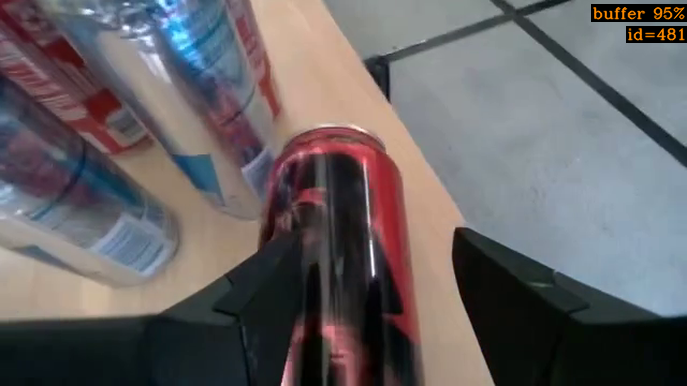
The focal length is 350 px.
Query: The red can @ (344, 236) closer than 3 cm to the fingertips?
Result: yep
